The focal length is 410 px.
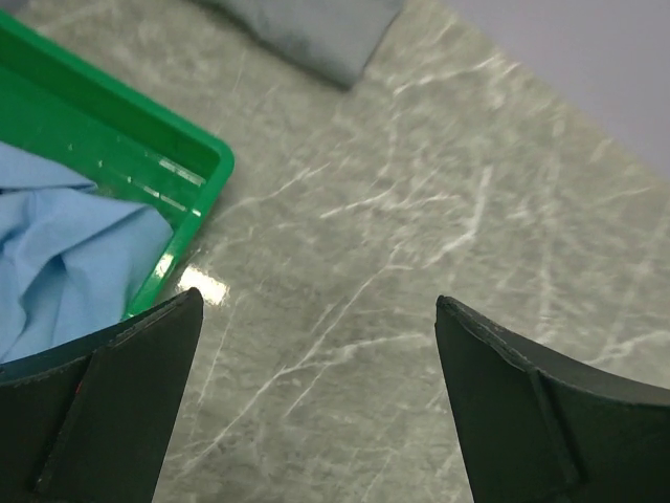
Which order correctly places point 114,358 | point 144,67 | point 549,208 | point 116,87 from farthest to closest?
point 549,208 → point 144,67 → point 116,87 → point 114,358

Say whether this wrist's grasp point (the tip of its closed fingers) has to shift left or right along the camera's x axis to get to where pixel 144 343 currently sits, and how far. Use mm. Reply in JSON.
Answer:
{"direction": "left", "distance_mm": 43}

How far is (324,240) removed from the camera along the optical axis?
398 mm

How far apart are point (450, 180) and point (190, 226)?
0.976ft

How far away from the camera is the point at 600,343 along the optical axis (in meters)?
0.497

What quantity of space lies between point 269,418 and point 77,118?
298 mm

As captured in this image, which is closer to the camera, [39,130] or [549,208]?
[39,130]

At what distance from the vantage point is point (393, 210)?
43.1 centimetres

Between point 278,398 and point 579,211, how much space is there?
445 millimetres

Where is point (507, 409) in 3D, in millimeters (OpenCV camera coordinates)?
(38, 34, 88)

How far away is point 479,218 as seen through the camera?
0.469m

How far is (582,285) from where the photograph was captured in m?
0.505

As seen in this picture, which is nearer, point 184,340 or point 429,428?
point 184,340

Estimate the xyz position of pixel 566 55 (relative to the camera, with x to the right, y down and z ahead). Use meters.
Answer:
(0.292, -0.249, 0.506)

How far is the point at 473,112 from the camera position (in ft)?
1.633

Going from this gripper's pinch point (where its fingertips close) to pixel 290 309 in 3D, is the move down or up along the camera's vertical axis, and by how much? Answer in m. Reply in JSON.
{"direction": "down", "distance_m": 0.033}

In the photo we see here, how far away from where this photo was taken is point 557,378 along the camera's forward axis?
0.250ft

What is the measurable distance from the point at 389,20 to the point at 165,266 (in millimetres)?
369

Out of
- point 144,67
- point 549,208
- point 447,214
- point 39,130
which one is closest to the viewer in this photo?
point 39,130

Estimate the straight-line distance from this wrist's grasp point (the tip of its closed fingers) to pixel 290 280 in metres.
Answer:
0.232

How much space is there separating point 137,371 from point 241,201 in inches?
11.33

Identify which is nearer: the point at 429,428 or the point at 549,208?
the point at 429,428

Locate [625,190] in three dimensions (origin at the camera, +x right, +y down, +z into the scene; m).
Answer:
(0.410, -0.090, 0.569)

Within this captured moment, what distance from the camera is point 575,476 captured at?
2.57 inches

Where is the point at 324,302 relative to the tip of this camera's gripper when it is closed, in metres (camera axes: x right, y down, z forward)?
(-0.003, 0.027, 0.236)

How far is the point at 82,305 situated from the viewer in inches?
11.64

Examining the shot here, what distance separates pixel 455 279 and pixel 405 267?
0.062 meters
